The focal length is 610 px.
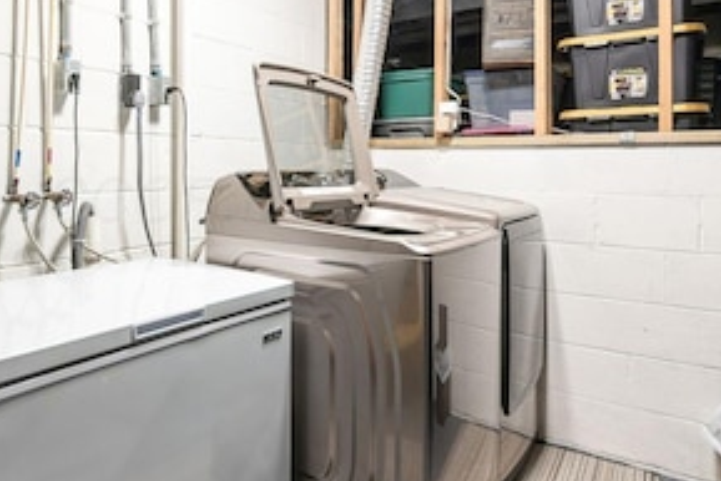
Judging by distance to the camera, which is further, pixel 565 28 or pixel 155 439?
pixel 565 28

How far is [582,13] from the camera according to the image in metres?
2.80

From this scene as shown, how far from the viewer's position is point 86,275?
4.88 feet

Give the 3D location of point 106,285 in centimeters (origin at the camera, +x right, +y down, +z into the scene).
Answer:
(-62, 11, 138)

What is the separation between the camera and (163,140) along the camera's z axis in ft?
7.22

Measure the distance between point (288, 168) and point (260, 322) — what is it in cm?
72

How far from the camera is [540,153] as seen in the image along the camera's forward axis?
282cm

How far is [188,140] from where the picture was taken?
7.64ft

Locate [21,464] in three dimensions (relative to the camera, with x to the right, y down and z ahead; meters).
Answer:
(-0.54, 0.36, 0.89)

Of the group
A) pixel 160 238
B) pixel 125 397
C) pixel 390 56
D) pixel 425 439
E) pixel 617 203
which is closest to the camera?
pixel 125 397

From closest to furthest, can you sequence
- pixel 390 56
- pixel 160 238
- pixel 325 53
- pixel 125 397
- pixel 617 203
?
pixel 125 397, pixel 160 238, pixel 617 203, pixel 325 53, pixel 390 56

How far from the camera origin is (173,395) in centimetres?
119

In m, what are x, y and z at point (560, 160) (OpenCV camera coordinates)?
(0.77, -0.35, 2.79)

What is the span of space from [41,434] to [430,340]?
0.92 metres

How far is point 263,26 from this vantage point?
9.05 ft

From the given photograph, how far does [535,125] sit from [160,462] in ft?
7.27

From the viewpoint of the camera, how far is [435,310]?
5.12ft

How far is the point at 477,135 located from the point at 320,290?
1.54m

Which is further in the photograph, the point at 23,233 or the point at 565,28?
the point at 565,28

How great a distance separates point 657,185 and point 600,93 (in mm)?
432

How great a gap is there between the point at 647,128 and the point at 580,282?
661mm

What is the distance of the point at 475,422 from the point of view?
1866 millimetres

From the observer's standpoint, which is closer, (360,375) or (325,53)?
(360,375)
